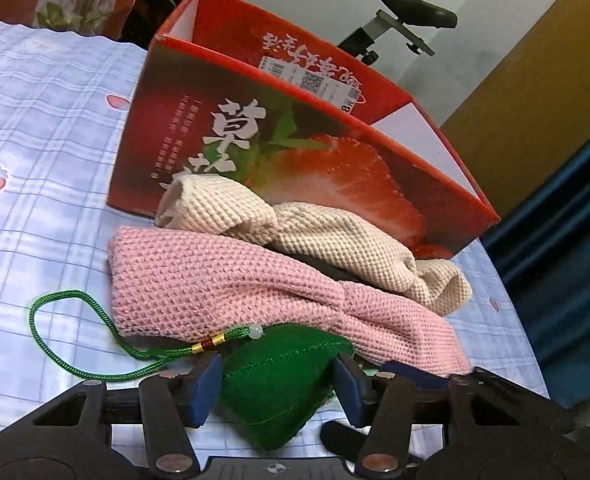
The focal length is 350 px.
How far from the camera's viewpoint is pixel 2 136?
20.0 centimetres

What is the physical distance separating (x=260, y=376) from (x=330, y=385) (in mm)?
33

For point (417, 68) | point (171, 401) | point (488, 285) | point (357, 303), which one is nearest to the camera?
point (171, 401)

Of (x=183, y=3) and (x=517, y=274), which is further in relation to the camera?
(x=517, y=274)

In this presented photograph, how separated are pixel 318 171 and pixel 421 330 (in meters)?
0.136

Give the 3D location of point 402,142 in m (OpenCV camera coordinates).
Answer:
(0.131, -0.120, 0.401)

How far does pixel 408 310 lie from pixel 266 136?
0.502ft

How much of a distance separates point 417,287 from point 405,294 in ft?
0.039

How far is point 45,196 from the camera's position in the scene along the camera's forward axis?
197mm

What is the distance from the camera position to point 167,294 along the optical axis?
0.156 metres

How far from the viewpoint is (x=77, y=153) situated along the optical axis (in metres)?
0.235

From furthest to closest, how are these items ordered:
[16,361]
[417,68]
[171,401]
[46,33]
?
[417,68]
[46,33]
[16,361]
[171,401]

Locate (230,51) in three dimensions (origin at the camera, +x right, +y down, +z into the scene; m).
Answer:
(-0.069, -0.214, 0.351)

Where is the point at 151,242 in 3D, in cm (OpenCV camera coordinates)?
(-7.1, 0.0, 16.3)

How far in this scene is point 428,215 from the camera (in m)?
0.267

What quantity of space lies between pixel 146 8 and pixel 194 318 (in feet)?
3.467

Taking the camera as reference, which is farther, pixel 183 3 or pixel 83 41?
pixel 83 41

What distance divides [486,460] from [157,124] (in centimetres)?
20.6

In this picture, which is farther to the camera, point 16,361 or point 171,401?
point 16,361

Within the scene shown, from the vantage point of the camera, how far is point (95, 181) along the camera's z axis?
0.228 m

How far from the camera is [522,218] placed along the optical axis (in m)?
0.794

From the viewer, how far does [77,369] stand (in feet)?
0.475

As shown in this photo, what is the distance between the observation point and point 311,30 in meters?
1.113
